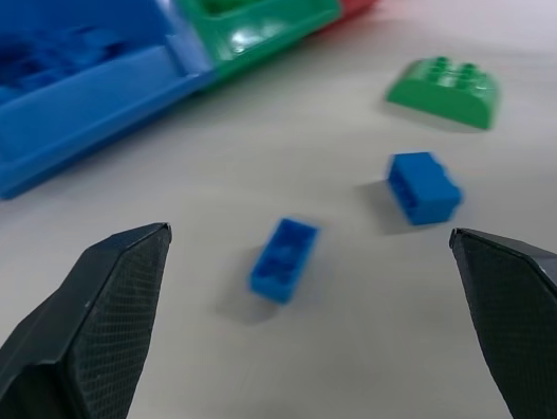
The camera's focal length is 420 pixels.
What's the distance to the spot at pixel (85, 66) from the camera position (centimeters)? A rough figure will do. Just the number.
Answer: 22
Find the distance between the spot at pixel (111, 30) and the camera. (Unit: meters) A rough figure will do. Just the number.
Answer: 0.24
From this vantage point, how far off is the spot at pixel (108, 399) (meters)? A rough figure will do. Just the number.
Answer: 0.07
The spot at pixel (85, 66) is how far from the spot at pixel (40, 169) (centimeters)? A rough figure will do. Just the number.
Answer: 8
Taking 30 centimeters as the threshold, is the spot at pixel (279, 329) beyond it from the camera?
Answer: no
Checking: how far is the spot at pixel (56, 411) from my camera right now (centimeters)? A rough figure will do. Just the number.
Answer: 6
